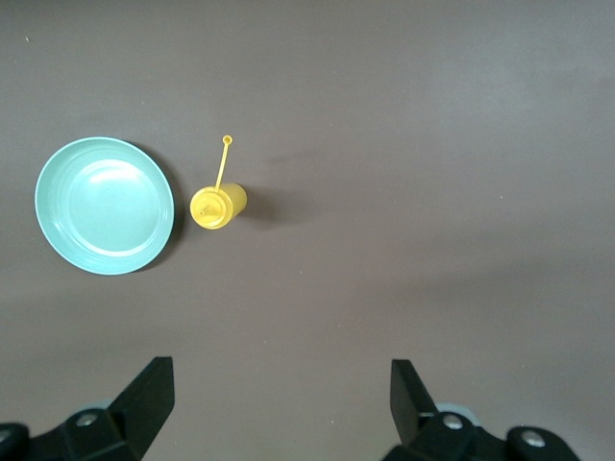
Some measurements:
Operator: how far apart pixel <226, 118> and pixel <560, 417>
(Unit: cm)
Robot: Approximately 72.9 centimeters
Operator: For the log: distance between pixel <40, 36> and pixel <88, 150>, in cm?
Robot: Approximately 16.9 centimeters
Operator: Find the distance between pixel <270, 304> and pixel <75, 213>. (Unit: cm)
Robot: Approximately 32.1 centimeters
Operator: Is it the case that pixel <226, 118> lies farther from the camera than pixel <560, 417>?
Robot: No
